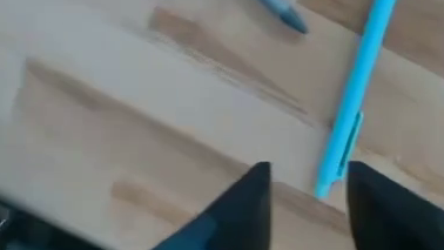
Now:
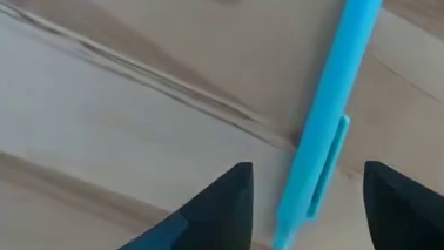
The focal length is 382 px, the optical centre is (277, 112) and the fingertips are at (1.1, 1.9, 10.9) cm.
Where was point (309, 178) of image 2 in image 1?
[337, 151]
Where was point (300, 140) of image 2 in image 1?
[333, 126]
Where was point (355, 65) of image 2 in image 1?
[365, 81]
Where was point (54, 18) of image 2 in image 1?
[202, 52]
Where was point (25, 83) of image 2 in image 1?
[183, 86]
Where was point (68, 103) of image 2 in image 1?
[204, 99]
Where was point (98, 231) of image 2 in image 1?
[204, 178]
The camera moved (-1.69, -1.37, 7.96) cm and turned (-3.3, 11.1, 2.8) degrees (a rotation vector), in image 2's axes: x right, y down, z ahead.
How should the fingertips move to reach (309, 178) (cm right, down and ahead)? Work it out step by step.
Match in image 1: (337, 151)
Lens distortion: small
With the camera's turn undone = (337, 151) rotated by (3.3, -11.1, -2.8) degrees = (264, 127)
Shift in y = 127 - 178 = -51 px
Pixels from centre = 127 - 112 = 15 px
Depth = (focal length × move down - pixels from centre × move ahead) / shift = (382 × (-1.37) - 15 × 7.96) / (-51) = (-523.34 - 119.4) / (-51) = -642.74 / (-51) = 12.6 cm
Right of the camera = (x - centre x) × depth / focal length = (309 - 277) × 12.6 / 382 = 1.1 cm
Down from the camera = (y - centre y) × depth / focal length = (178 - 112) × 12.6 / 382 = 2.2 cm
Offset = (right, down, depth) - fingertips = (1.1, 2.2, 12.6) - (1.1, 1.9, 10.9) = (0.0, 0.3, 1.7) cm
Between the fingers? maybe
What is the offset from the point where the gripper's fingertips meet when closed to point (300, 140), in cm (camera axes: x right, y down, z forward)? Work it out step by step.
Match in image 1: (333, 126)
Lens distortion: small
With the camera's turn undone = (333, 126) rotated by (3.3, -11.1, -2.8) degrees = (259, 103)
Shift in x = 259 - 300 = -41 px
Pixels from centre = 259 - 277 = -18 px
Depth = (focal length × move right - pixels from centre × move ahead) / shift = (382 × (-1.69) - (-18) × 7.96) / (-41) = (-645.58 - (-143.28)) / (-41) = -502.3 / (-41) = 12.3 cm
Right of the camera = (x - centre x) × depth / focal length = (300 - 277) × 12.3 / 382 = 0.7 cm
Down from the camera = (y - centre y) × depth / focal length = (140 - 112) × 12.3 / 382 = 0.9 cm
Offset = (right, down, depth) - fingertips = (0.7, 0.9, 12.3) - (1.1, 1.9, 10.9) = (-0.4, -1.0, 1.4) cm
Between the fingers? no
